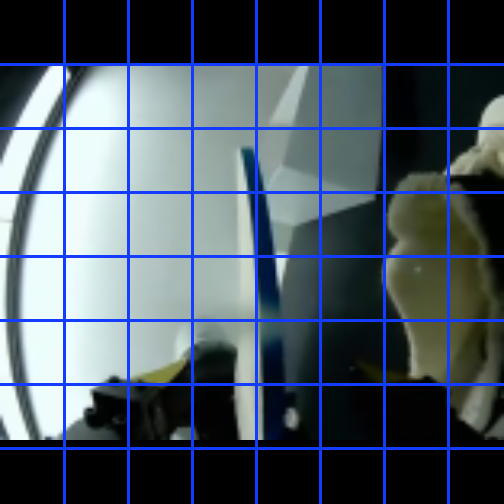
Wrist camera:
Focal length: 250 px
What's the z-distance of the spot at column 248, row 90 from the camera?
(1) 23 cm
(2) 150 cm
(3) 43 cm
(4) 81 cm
2
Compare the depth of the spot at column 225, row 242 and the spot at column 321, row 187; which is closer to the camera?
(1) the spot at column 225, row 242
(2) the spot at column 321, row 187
2
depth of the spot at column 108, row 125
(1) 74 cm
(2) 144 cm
2
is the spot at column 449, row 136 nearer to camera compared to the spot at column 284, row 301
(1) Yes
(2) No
1
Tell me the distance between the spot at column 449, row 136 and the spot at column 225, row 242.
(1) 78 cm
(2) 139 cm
2
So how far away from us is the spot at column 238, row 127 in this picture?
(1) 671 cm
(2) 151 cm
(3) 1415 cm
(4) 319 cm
2
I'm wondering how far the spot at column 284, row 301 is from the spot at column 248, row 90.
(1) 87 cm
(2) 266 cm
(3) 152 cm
3
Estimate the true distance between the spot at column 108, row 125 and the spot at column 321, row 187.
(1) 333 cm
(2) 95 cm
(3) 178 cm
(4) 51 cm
3
